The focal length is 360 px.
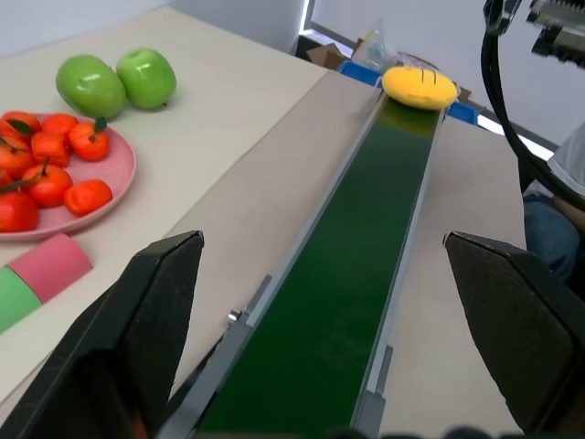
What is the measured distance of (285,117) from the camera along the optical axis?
56.5cm

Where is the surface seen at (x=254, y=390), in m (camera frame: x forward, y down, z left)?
(0.212, 0.100, 0.022)

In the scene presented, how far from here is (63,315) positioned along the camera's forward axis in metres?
0.28

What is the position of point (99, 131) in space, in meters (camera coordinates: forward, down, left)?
(0.388, -0.099, 0.209)

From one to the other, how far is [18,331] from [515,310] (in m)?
0.32

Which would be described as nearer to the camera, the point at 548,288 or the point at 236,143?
the point at 548,288

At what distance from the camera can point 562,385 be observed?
60 millimetres

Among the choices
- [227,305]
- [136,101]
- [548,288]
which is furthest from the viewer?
[136,101]

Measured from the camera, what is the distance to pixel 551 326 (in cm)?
6.3

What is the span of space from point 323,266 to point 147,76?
35.9 centimetres

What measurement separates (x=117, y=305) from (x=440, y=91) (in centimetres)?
57.2

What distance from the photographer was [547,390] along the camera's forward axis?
0.06m

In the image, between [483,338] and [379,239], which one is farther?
[379,239]

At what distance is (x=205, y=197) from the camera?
1.337ft

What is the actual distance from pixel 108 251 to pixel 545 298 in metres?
0.34

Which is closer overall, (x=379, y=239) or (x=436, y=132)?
(x=379, y=239)

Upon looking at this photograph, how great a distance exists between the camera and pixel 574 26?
184 mm

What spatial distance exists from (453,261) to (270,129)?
0.46 metres

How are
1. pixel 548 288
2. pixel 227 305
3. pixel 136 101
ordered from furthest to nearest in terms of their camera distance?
pixel 136 101 > pixel 227 305 > pixel 548 288

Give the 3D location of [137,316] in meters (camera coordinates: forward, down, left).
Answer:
(0.063, 0.017, 0.027)

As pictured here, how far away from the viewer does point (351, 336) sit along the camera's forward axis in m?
0.25

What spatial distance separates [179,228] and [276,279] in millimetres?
146

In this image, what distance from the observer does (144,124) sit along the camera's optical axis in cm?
47.7
